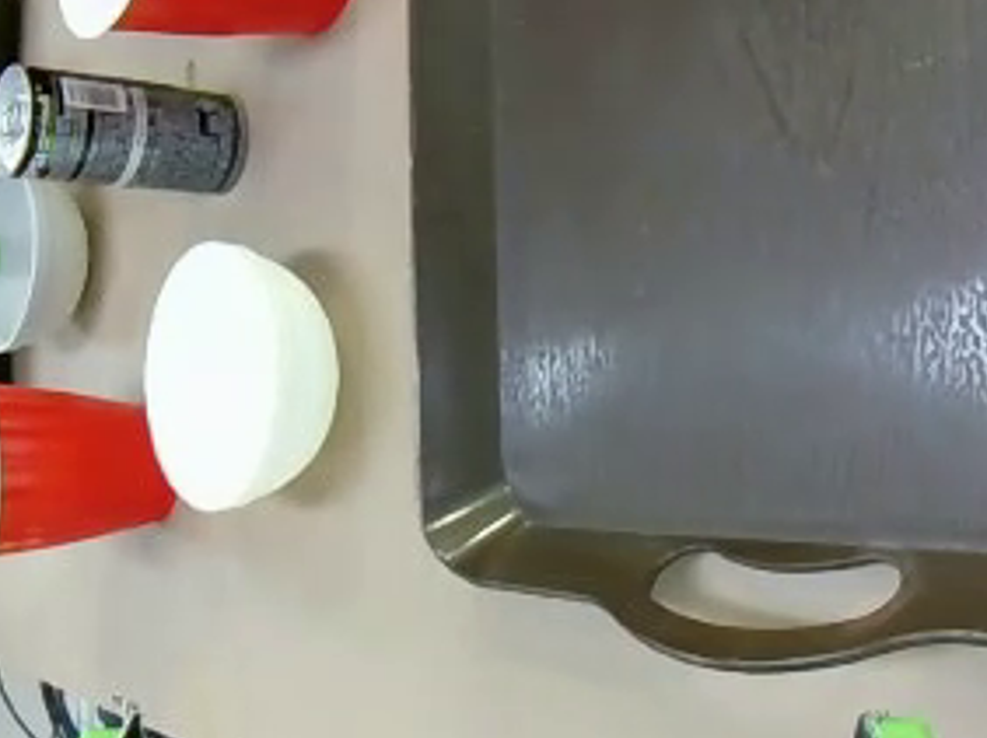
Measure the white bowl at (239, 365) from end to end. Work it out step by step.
Physical span ≈ 10.5 cm
Edge pixels: (241, 246), (241, 505)
Apparent span = 505 − 246 = 259 px
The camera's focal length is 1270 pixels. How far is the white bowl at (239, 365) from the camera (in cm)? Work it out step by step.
Distance = focal length × physical span / apparent span = 1270 × 10.5 / 259 = 51.5 cm
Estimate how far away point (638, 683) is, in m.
0.410
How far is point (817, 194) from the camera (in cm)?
35.1
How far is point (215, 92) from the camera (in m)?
0.621
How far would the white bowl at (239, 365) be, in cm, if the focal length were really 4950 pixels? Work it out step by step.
Distance = focal length × physical span / apparent span = 4950 × 10.5 / 259 = 200.7 cm
